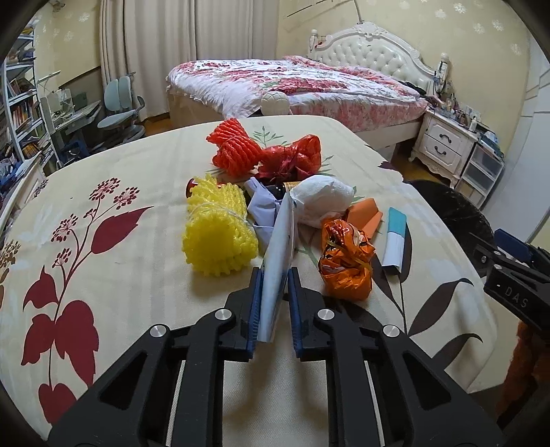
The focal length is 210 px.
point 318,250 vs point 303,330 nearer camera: point 303,330
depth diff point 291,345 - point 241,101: -49.2cm
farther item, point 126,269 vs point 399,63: point 399,63
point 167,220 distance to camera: 19.2cm
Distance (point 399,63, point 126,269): 259.6cm
